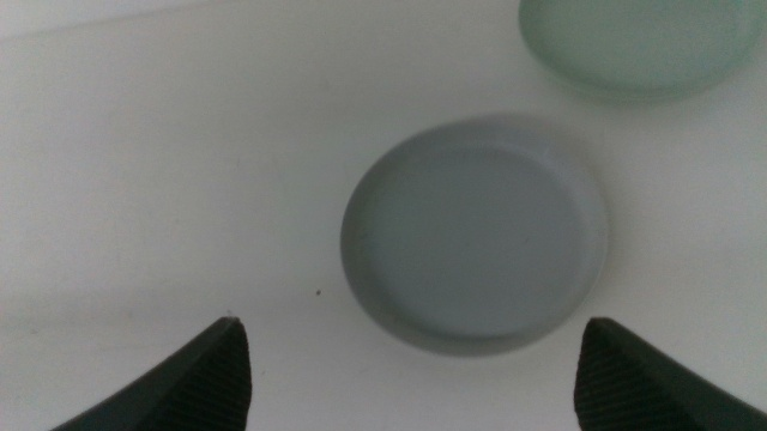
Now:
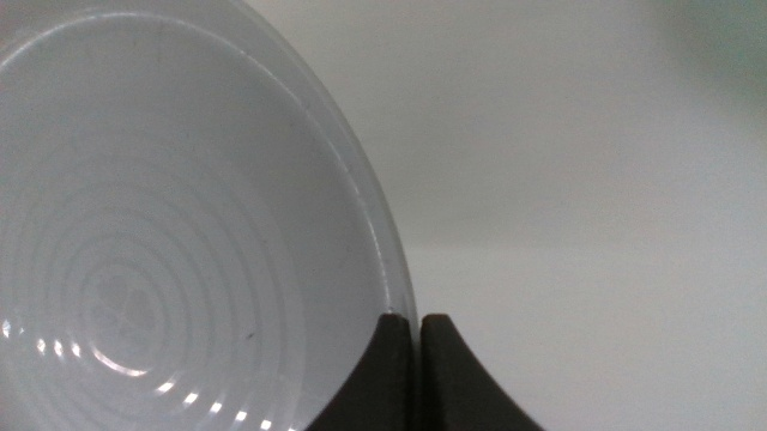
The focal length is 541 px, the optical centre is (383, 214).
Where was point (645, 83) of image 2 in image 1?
[507, 91]
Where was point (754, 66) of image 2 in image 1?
[561, 78]
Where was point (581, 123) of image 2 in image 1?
[475, 112]
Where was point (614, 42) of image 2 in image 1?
[490, 75]
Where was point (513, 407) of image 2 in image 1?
on the gripper
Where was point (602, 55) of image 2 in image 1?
[484, 81]
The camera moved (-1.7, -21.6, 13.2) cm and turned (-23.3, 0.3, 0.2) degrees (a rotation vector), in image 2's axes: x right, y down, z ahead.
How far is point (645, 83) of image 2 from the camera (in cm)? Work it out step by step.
Same point in image 1: (507, 91)
Lens distortion: small
Without the rotation = (507, 91) rotated by (23.3, -0.3, -0.2) degrees = (528, -181)
Shift in y = -181 - 83 = -264 px
Pixels from centre = -181 - 214 = -395 px
Depth = (focal length * move down - pixels from centre * move ahead) / shift = (541 * (-21.6) - (-395) * 13.2) / (-264) = (-11685.6 - (-5214)) / (-264) = -6471.6 / (-264) = 24.5 cm
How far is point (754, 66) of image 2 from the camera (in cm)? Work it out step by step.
Same point in image 1: (561, 78)
Lens distortion: small
Without the rotation = (561, 78) rotated by (23.3, -0.3, -0.2) degrees = (596, -200)
Shift in y = -200 - 66 = -266 px
Pixels from centre = -200 - 214 = -414 px
Depth = (focal length * move down - pixels from centre * move ahead) / shift = (541 * (-21.6) - (-414) * 13.2) / (-266) = (-11685.6 - (-5464.8)) / (-266) = -6220.8 / (-266) = 23.4 cm
